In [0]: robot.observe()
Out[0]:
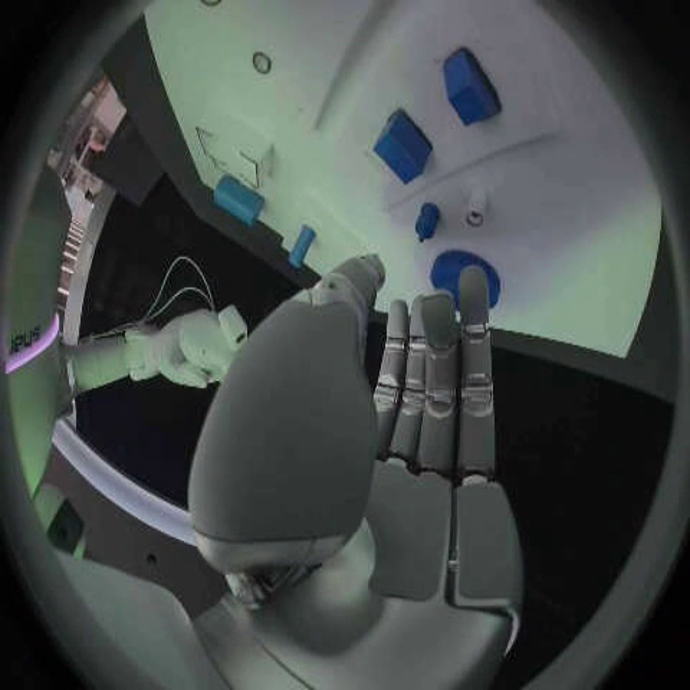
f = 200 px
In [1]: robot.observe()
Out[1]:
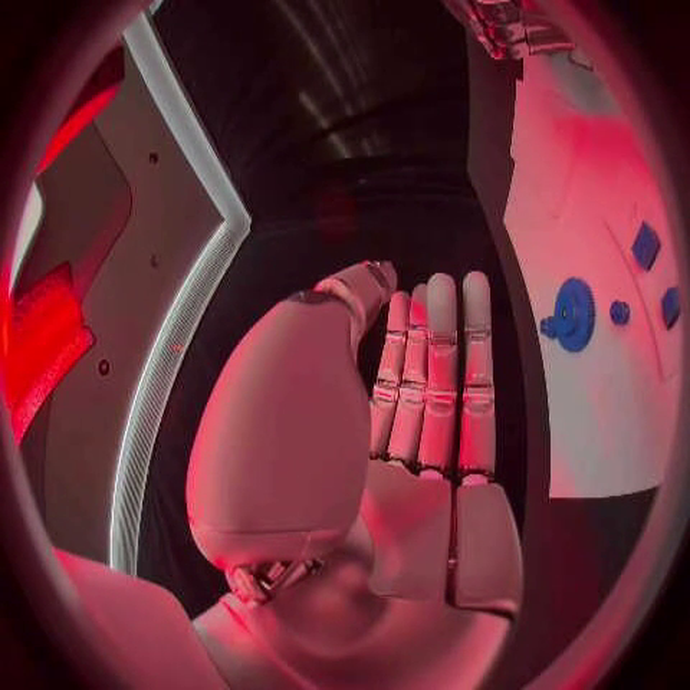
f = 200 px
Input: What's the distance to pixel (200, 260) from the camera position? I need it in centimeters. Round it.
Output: 117
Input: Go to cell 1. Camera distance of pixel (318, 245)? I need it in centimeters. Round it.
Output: 104
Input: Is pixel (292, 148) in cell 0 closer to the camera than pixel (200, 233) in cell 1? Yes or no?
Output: yes
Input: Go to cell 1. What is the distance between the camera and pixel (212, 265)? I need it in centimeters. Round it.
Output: 124
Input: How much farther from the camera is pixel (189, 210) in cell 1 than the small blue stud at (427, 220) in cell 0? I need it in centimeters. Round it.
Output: 93
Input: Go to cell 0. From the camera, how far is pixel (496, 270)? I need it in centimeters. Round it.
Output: 12
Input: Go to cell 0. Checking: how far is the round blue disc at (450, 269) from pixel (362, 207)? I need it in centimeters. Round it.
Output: 8
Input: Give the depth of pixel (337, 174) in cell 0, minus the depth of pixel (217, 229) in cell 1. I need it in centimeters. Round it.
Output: -115
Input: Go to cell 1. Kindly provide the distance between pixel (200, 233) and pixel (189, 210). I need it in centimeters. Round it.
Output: 18
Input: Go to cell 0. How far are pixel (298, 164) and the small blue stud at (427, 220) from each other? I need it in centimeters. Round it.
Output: 11
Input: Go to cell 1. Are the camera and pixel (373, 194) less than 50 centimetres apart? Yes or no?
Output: no
